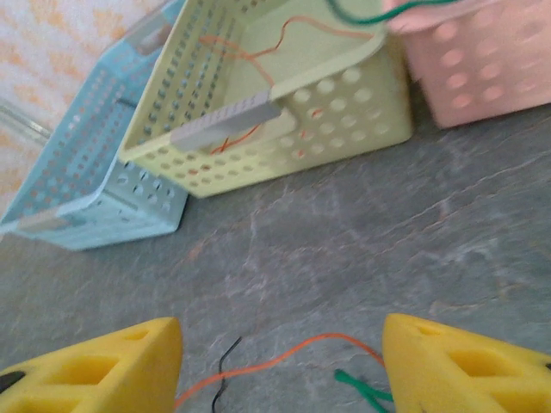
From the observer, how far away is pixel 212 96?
1.178 ft

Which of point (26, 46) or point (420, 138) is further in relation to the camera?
point (26, 46)

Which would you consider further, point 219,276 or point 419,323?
point 219,276

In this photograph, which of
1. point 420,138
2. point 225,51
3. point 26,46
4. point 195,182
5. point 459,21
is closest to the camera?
point 459,21

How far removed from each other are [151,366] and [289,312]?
0.141 m

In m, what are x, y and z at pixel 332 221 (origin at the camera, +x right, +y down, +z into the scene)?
(0.035, 0.012, 0.222)

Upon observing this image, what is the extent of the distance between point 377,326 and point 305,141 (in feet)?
0.394

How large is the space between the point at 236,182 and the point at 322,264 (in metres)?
0.108

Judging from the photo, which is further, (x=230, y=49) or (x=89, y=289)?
(x=230, y=49)

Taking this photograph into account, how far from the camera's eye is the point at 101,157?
1.509ft

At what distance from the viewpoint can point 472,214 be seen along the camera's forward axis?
0.573 ft

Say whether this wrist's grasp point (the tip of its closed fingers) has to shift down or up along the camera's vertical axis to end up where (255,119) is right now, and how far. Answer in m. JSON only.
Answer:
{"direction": "up", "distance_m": 0.083}

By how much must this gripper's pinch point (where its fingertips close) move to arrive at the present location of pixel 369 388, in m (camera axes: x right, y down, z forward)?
(0.043, 0.054, 0.067)

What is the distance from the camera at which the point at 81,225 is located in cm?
31.1

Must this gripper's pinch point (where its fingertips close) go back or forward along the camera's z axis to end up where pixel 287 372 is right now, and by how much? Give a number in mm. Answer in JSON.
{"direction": "forward", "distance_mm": 96}

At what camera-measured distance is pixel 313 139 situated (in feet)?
0.721

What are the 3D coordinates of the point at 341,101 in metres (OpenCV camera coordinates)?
(0.035, -0.057, 0.187)

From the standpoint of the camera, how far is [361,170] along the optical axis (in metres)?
0.229

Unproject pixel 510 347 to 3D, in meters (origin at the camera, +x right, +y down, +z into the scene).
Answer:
(0.049, 0.030, 0.070)

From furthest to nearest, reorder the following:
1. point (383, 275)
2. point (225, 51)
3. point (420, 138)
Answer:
point (225, 51) > point (420, 138) > point (383, 275)

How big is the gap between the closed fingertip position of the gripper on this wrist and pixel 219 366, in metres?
0.147

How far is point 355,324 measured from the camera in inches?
7.13

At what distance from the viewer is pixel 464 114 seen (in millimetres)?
188

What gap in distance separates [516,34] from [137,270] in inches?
12.87

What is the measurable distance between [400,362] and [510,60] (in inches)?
5.85

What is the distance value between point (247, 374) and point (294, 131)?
0.500ft

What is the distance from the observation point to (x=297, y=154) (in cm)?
23.7
